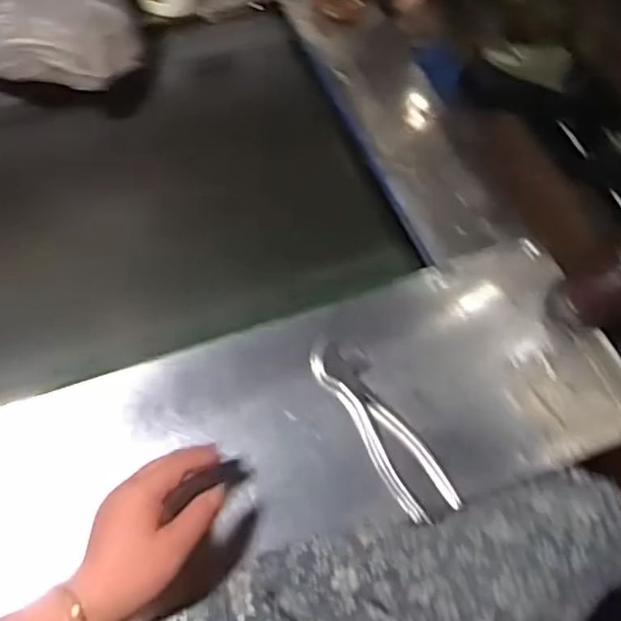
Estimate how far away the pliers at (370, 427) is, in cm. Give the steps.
Edge pixels: (316, 347), (429, 518)
True size parallel to the image plane ~ 19.9 cm
Size in the image = sqrt((429 - 316)**2 + (518 - 347)**2) = 205 px
Focal length ~ 640 px
Depth = focal length * true size / size in the image = 640 * 19.9 / 205 = 62.1 cm
